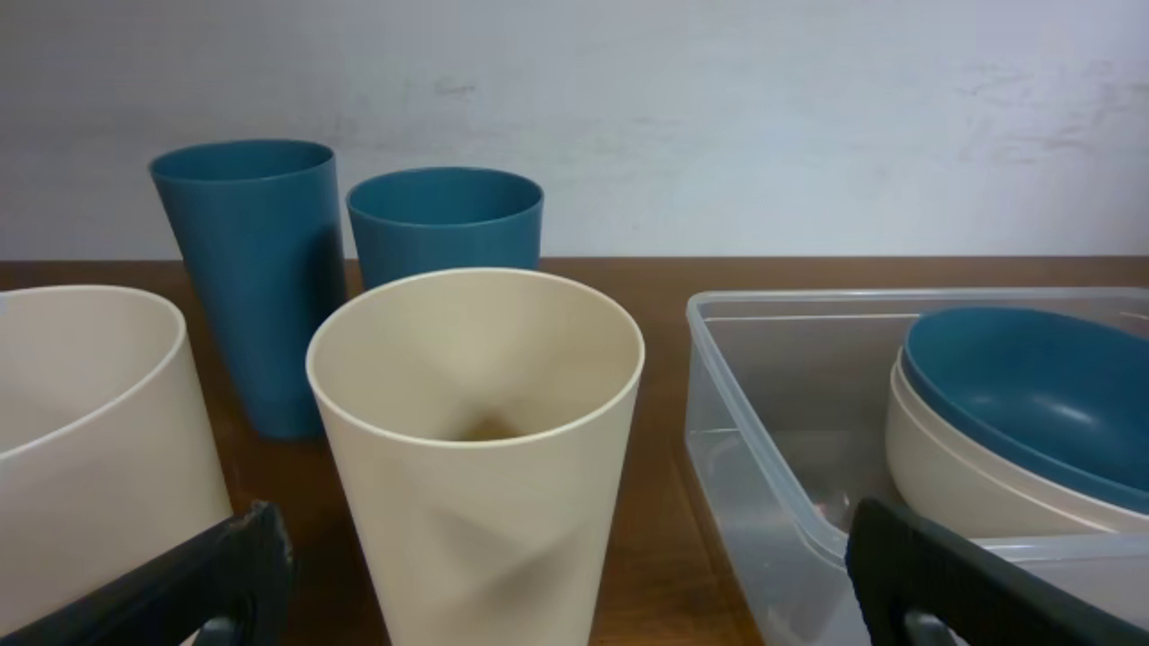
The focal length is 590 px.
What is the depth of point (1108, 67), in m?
0.621
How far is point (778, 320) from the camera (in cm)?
34.7
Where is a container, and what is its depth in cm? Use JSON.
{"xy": [796, 349], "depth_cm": 35.8}
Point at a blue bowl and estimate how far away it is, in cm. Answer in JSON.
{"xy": [1031, 375], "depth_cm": 36.0}
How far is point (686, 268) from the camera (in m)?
0.639
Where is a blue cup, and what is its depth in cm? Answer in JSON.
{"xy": [248, 194], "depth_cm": 27.9}
